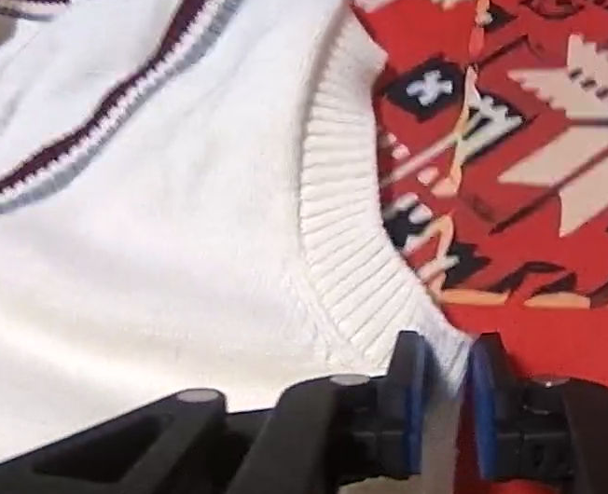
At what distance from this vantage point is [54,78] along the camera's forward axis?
0.298m

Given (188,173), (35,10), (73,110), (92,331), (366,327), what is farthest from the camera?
(35,10)

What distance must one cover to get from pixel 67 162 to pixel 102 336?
0.097 metres

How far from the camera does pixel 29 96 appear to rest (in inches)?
11.73

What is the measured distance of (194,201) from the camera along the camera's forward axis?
22.6 centimetres

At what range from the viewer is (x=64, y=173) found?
0.259m

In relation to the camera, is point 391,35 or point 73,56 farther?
point 73,56

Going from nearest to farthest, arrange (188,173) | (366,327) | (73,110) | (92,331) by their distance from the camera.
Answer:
1. (366,327)
2. (92,331)
3. (188,173)
4. (73,110)

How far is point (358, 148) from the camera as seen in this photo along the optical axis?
8.43 inches

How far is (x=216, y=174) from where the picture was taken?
22.7 centimetres

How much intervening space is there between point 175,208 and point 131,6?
135 millimetres

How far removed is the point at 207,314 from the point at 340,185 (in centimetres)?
5.7

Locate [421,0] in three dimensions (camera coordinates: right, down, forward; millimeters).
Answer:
(45, -97, 258)

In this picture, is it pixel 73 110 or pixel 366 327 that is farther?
pixel 73 110

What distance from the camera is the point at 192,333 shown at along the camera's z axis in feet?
0.599

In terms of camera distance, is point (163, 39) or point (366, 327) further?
point (163, 39)

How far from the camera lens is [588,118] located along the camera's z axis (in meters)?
0.201

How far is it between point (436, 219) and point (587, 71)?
0.244ft

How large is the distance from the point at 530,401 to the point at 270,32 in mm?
196

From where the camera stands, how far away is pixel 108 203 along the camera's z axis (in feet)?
0.793

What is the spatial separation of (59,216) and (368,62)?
126mm

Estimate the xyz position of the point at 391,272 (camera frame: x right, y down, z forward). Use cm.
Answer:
(2.1, 0.6, 16.9)

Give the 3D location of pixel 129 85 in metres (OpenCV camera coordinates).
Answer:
(-0.074, -0.064, 0.275)
